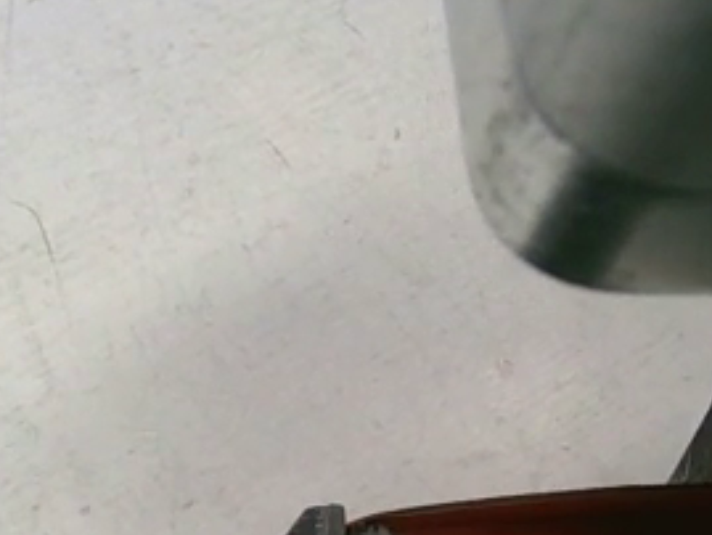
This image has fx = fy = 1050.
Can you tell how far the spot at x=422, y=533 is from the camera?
Roughly 15.7 cm.
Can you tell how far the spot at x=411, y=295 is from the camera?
Roughly 27.5 cm.
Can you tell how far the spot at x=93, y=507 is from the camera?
Roughly 23.1 cm.
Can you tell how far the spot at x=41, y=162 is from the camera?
Roughly 27.5 cm.
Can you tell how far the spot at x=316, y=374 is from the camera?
Roughly 25.9 cm.
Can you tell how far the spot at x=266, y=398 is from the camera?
Roughly 25.3 cm.
